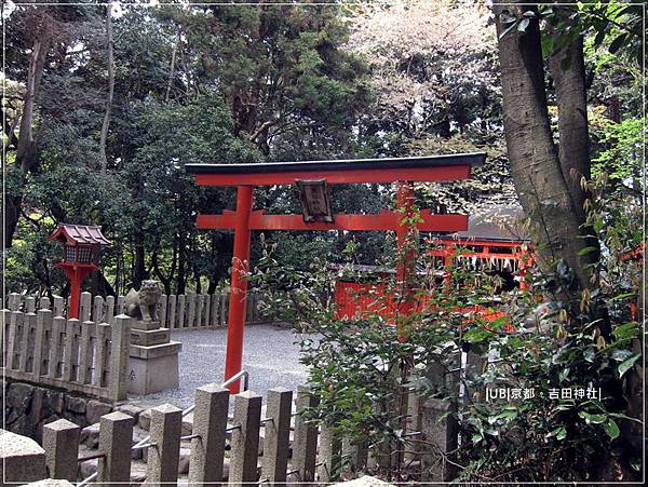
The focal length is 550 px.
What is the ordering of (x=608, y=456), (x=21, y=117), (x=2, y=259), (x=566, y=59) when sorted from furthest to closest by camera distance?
1. (x=21, y=117)
2. (x=2, y=259)
3. (x=566, y=59)
4. (x=608, y=456)

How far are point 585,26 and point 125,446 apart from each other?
233 centimetres

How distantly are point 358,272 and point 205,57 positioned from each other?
37.0 ft

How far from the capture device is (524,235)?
2566 mm

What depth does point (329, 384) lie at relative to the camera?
2281 mm

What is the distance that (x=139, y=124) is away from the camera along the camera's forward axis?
472 inches

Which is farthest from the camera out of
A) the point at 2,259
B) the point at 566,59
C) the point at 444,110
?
the point at 444,110

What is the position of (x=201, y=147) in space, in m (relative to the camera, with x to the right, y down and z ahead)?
(-2.62, -2.05, 11.75)

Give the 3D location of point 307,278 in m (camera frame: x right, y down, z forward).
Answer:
(-0.08, 0.17, 2.66)

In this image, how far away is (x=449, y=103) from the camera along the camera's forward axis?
53.0 ft

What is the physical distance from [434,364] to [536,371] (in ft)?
1.59

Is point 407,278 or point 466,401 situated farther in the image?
point 407,278

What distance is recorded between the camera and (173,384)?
6.35m

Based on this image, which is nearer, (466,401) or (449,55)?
(466,401)

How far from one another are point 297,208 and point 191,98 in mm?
3732

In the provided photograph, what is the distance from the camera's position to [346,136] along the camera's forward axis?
14039 mm

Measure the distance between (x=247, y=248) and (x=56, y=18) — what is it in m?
7.87

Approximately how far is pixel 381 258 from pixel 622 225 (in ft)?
4.08

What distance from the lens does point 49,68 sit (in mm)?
11641

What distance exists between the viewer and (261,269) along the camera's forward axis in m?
2.77

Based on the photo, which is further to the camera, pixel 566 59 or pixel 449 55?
pixel 449 55

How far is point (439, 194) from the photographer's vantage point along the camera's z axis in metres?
13.1

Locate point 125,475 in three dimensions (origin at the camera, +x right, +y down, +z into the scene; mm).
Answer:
(-747, 876, 2074)
